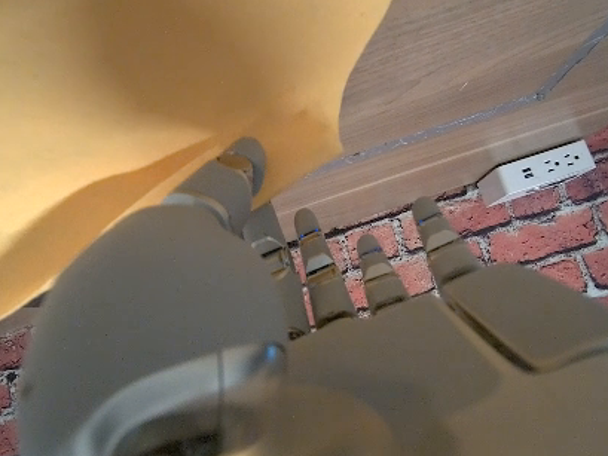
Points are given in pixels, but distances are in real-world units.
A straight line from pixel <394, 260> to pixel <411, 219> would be 7.4 centimetres long.
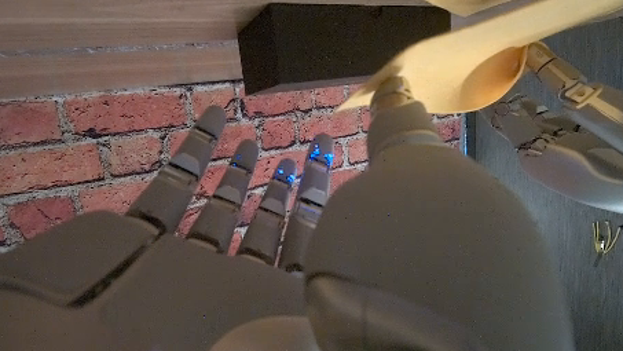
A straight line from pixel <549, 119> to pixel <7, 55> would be 47.6 centimetres long.
